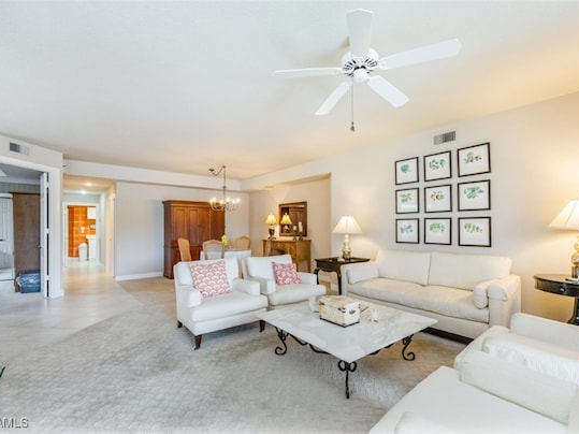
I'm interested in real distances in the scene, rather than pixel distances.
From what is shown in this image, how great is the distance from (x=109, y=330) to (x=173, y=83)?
293cm

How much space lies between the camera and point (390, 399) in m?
2.00

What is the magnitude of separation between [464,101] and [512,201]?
4.37 feet

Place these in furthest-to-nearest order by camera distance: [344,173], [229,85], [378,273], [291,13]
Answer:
[344,173]
[378,273]
[229,85]
[291,13]

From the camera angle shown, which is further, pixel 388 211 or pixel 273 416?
pixel 388 211

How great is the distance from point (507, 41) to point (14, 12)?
332 cm

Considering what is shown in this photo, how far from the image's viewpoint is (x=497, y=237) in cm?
339

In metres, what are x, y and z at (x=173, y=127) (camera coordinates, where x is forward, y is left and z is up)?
(3.93, 1.57, 1.22)

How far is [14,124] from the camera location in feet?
12.6

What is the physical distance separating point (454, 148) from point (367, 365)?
303 cm

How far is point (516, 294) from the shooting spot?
2.87 m

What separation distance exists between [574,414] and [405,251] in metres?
3.20

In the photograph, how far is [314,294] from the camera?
369 cm

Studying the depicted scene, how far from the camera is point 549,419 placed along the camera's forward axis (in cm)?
113

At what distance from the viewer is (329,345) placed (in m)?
2.02

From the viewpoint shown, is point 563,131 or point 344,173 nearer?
point 563,131

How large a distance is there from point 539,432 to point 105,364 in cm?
311

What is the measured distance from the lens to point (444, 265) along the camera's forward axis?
11.6ft

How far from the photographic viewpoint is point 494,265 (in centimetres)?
314

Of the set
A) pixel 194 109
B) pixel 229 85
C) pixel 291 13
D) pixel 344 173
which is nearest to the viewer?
pixel 291 13

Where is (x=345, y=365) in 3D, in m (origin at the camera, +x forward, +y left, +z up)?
(2.05, -0.41, -1.09)

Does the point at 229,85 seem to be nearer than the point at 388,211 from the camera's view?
Yes

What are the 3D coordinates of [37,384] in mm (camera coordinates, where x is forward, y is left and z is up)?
(2338, 1995, -1326)
